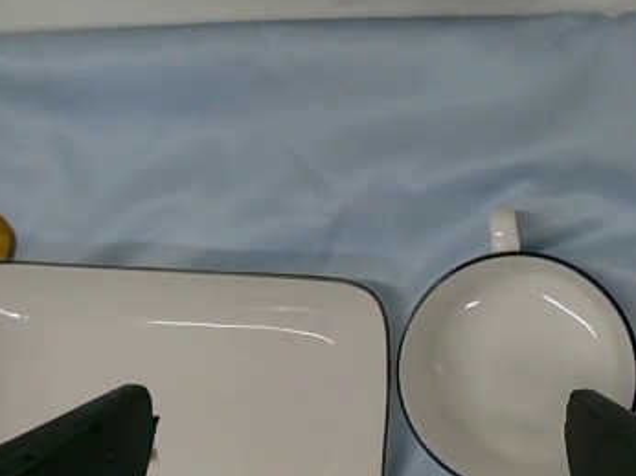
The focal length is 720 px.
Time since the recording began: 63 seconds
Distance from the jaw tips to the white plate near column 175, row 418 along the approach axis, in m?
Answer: ~0.125 meters
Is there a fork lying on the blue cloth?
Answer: No, there is no fork on the cloth.
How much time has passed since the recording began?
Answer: 63 seconds have passed since the recording began.
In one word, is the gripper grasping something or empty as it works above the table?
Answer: Empty
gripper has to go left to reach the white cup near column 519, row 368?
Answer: No
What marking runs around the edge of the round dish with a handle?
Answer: A thin dark rim line
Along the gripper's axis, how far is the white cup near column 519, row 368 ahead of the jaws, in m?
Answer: ~0.124 meters
